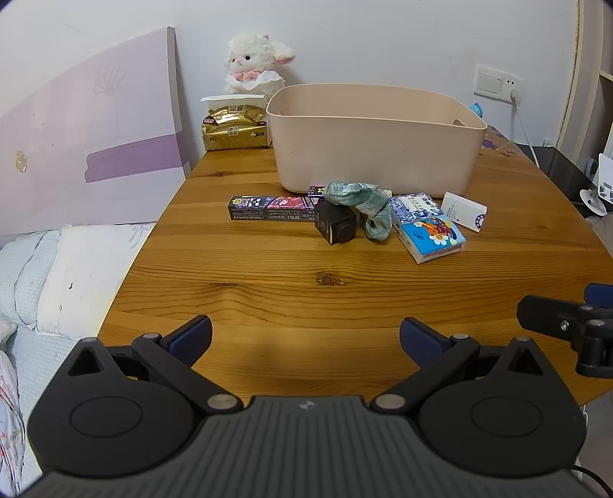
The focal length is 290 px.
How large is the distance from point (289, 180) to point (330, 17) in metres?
0.485

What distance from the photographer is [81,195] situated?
717mm

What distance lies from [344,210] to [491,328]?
200mm

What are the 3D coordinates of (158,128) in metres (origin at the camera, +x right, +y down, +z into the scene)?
(-0.382, -0.310, 0.611)

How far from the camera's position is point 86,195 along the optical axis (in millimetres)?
717

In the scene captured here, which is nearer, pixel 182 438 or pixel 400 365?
pixel 182 438

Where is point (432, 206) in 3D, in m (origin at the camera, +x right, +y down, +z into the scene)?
(0.154, -0.053, 0.327)

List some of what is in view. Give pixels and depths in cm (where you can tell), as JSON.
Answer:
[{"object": "bed", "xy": [42, 276]}, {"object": "gold pack", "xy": [234, 128], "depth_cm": 49.6}, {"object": "white box", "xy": [464, 212], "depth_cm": 32.4}, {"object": "green cloth", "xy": [364, 203], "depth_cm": 27.6}, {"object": "plush lamb", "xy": [257, 63], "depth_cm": 50.9}, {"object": "long dark box", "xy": [270, 208], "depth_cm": 33.7}]

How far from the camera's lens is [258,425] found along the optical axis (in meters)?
0.052

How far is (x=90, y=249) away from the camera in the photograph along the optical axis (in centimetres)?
72.0

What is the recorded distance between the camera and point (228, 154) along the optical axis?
50.8 cm

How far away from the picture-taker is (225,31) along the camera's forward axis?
53.0 centimetres

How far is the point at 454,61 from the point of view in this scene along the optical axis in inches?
21.70

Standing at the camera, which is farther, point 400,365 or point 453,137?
point 453,137

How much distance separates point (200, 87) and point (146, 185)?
1.026ft

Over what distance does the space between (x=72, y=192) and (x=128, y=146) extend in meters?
0.329

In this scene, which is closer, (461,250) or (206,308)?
(206,308)

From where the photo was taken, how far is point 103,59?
493mm
